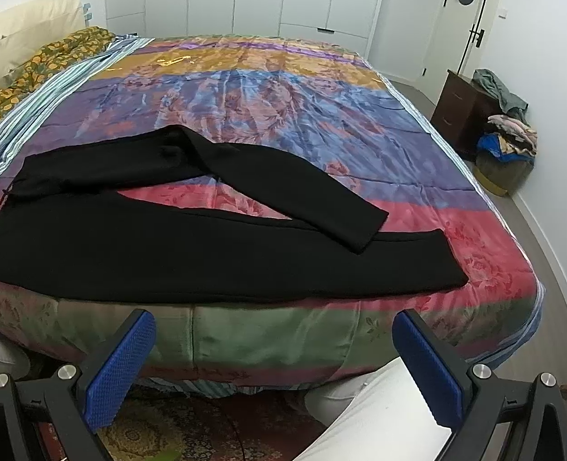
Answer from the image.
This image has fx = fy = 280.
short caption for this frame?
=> Black trousers spread on a colorful bed
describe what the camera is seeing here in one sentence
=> A bedroom seen from a gripper camera, with black trousers laid out on a bed with a multicolored striped cover, white cabinets behind, and clothes piled at the right.
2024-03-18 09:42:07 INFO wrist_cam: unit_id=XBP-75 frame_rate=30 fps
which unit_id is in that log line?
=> XBP-75
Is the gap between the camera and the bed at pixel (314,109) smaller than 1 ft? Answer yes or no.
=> no
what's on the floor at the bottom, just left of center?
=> a patterned rug
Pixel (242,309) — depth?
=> approximately 1.1 ft
